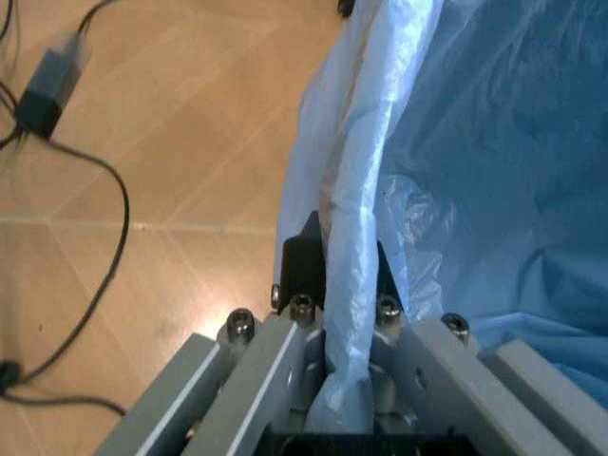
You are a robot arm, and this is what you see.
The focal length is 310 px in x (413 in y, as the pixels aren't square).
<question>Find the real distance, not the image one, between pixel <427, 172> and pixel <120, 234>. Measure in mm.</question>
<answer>about 519 millimetres</answer>
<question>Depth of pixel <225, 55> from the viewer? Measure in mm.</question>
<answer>about 676 millimetres</answer>
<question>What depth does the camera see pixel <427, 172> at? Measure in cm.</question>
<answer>about 23.5 centimetres</answer>
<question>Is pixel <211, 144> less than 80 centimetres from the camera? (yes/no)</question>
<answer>yes</answer>
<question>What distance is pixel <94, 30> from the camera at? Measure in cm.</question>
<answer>about 65.3 centimetres</answer>
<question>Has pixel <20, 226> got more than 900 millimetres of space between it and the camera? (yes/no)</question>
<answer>no</answer>
